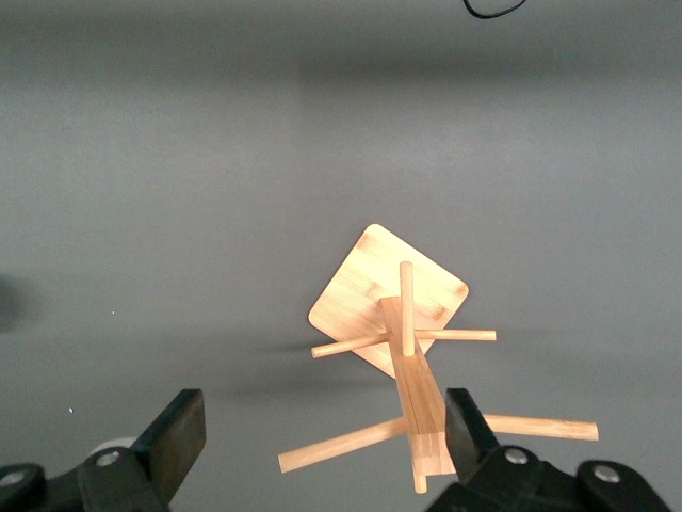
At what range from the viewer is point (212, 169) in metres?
0.55

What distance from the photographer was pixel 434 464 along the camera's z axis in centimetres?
22.5

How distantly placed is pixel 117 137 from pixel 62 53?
0.416ft

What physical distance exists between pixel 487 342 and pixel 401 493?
25.2cm

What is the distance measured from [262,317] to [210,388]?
129 mm

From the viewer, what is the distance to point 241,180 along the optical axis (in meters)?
0.55

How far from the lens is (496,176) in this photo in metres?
0.54

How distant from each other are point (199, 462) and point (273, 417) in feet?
0.43

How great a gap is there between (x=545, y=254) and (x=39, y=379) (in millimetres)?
727

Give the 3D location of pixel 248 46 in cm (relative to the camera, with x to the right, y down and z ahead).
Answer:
(-12.3, -27.2, 52.9)

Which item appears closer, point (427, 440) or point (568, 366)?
point (427, 440)

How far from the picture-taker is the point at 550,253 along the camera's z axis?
0.55 m

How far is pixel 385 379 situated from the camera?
0.57 metres

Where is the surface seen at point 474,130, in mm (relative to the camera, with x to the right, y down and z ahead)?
(169, -164, 532)

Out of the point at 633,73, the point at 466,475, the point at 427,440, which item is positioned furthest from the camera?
the point at 633,73

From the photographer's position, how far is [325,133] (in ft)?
1.76

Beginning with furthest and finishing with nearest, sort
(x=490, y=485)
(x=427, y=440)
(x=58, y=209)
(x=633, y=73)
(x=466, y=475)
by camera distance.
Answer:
(x=58, y=209) → (x=633, y=73) → (x=427, y=440) → (x=466, y=475) → (x=490, y=485)

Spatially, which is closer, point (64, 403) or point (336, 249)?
point (336, 249)

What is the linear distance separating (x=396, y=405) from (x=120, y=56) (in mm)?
598

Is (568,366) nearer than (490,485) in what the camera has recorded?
No

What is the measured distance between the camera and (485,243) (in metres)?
0.55

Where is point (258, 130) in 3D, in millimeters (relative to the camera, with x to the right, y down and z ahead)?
(-112, -166, 540)

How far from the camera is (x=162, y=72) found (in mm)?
535
